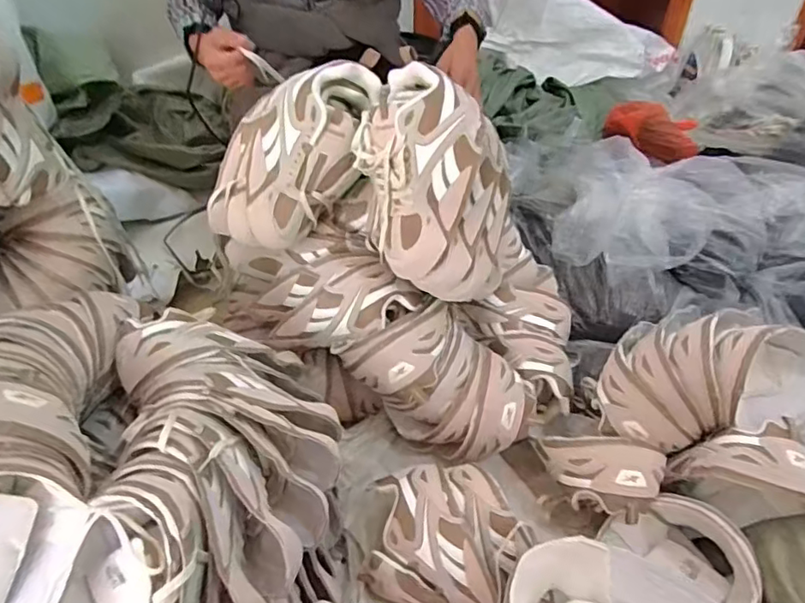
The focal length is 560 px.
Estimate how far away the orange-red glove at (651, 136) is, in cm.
124.0
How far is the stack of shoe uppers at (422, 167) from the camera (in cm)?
71.1
